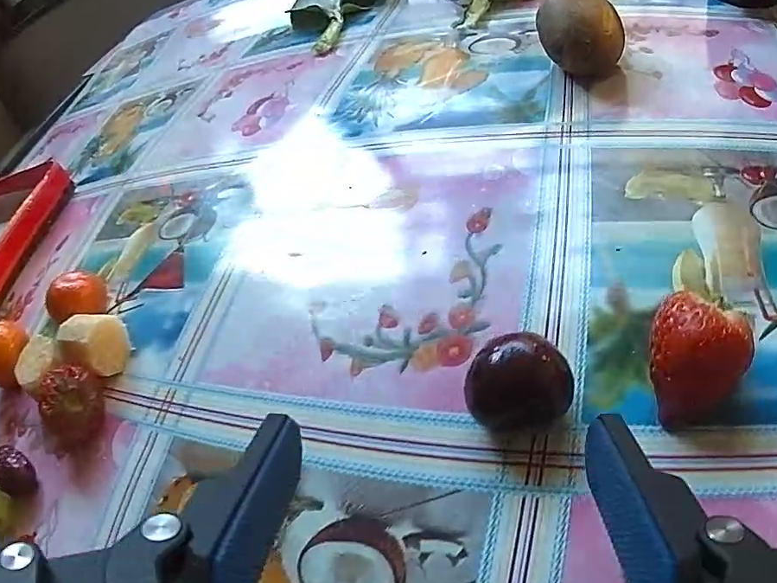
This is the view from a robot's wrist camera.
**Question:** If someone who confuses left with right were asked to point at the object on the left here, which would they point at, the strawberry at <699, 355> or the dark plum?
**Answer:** The strawberry

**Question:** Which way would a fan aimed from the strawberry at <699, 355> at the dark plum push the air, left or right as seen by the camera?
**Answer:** Left

